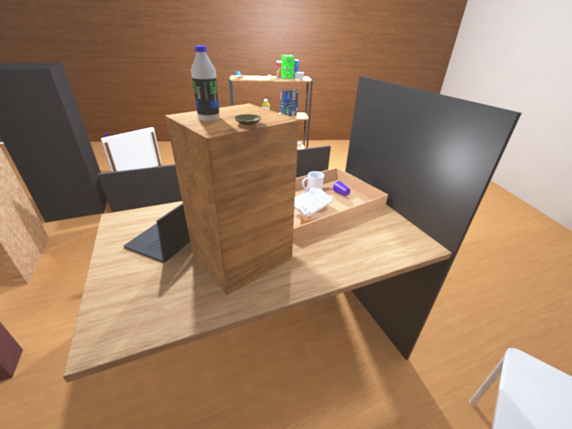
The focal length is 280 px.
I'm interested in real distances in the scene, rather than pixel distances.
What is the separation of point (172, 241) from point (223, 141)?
1.856 ft

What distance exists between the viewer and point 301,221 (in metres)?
1.343

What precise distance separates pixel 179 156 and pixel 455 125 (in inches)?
39.97

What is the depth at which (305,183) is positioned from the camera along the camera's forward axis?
1.670 metres

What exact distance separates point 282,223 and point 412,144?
2.448ft

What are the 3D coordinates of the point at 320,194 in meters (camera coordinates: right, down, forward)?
(0.176, -0.103, 1.439)

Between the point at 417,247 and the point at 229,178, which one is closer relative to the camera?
the point at 229,178

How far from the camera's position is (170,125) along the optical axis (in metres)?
0.850

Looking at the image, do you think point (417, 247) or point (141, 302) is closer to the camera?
point (141, 302)

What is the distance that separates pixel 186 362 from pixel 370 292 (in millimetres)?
1180

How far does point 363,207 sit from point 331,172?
1.363 feet

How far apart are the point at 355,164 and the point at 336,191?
254mm

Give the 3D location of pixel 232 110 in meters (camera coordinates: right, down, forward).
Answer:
(-0.175, -0.341, 0.932)

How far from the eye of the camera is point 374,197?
1.560m

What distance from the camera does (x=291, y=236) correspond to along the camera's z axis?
1.080 meters

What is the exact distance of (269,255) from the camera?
3.420 feet

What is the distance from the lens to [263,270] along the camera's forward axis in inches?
41.69

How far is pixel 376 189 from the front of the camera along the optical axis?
1530 millimetres

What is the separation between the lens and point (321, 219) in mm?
1277

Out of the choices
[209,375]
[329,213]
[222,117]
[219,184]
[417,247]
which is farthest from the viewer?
[209,375]

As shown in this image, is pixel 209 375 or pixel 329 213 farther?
pixel 209 375

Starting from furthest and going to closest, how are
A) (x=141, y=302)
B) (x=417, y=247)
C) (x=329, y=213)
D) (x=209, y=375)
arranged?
(x=209, y=375) > (x=329, y=213) > (x=417, y=247) > (x=141, y=302)

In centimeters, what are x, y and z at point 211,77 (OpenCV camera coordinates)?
(-20.2, -37.0, 76.8)
